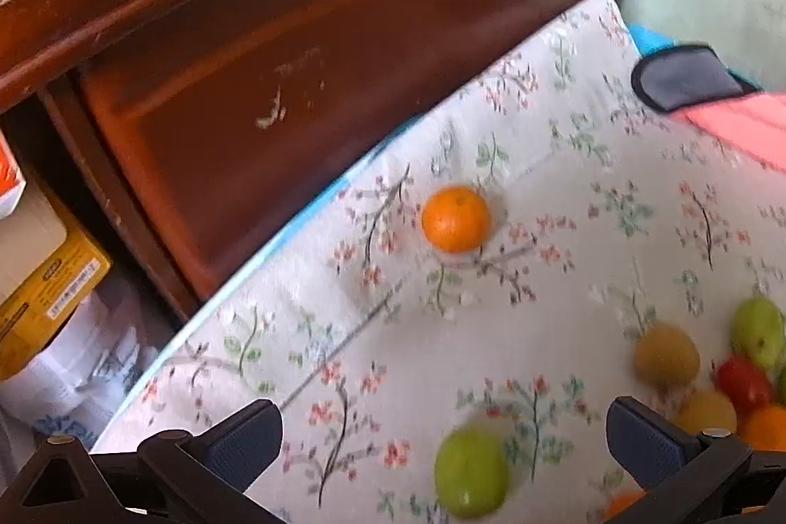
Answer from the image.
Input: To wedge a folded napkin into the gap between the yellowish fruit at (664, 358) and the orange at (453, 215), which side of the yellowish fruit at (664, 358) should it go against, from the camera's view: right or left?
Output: left
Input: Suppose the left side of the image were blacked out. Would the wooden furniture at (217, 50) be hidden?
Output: yes
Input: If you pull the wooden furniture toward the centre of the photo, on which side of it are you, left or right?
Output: right
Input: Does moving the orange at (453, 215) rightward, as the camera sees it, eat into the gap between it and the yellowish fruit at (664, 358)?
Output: yes
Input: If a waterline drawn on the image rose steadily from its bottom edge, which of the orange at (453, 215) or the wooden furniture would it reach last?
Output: the wooden furniture
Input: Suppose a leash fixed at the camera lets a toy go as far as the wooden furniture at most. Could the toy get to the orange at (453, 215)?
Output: no
